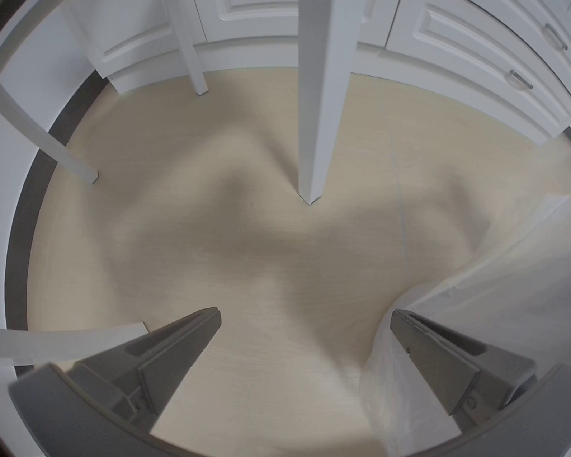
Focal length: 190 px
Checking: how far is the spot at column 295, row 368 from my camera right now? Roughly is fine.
0.21 m.
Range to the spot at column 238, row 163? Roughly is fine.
0.29 m.
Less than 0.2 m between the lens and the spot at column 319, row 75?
Yes.
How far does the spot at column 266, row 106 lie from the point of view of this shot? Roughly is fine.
0.33 m.
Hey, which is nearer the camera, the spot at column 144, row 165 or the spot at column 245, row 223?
The spot at column 245, row 223.
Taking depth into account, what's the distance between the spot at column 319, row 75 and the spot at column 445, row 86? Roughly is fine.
0.53 m.
